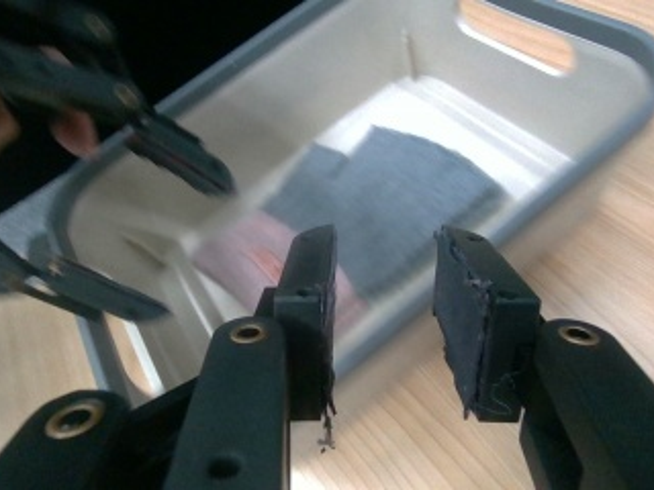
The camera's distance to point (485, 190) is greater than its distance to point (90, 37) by 0.09 meters.
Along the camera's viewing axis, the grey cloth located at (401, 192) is 0.25 meters out.
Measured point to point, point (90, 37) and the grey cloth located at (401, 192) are 0.16 meters apart.
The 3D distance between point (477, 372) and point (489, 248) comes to 0.03 meters.
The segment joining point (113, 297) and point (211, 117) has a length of 0.15 meters.
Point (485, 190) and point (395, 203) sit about 0.05 meters from each other.
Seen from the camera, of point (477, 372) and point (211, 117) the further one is point (211, 117).
